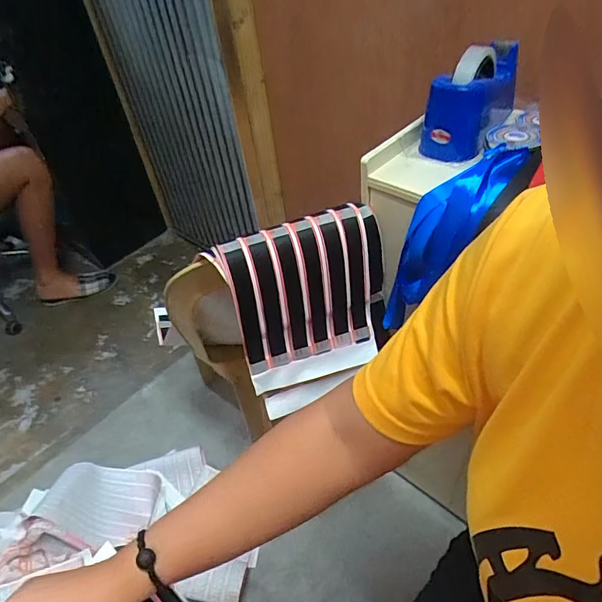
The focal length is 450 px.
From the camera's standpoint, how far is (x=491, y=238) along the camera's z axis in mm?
288

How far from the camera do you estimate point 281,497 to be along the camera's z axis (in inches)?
15.22

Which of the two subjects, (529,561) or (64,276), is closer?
(529,561)

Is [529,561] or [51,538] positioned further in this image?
[51,538]

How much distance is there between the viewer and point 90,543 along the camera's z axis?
2.995ft

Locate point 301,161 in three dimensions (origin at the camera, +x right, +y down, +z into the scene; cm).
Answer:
(0.1, -47.9, 155.8)

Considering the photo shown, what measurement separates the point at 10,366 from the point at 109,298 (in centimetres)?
40.2

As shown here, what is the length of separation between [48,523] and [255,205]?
1.072m

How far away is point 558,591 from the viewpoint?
25.2cm

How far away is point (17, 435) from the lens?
1.372 metres

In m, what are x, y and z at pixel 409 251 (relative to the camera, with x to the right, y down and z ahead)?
(0.149, -0.068, 0.624)

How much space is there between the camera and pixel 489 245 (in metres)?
0.286

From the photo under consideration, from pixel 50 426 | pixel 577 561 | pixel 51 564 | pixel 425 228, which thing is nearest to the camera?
pixel 577 561

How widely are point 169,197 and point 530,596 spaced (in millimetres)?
2355

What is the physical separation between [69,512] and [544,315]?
102.4cm

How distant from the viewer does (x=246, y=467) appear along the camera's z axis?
0.400 metres

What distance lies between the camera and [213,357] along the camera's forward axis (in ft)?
3.082

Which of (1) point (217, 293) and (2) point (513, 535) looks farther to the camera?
(1) point (217, 293)

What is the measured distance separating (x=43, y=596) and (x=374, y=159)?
606mm

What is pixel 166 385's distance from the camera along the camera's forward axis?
4.615 ft

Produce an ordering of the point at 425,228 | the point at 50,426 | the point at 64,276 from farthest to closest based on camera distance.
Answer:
the point at 64,276 > the point at 50,426 > the point at 425,228

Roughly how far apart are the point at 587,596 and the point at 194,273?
1.834ft

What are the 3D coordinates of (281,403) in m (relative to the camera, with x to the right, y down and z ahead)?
(-0.033, 0.170, 0.756)
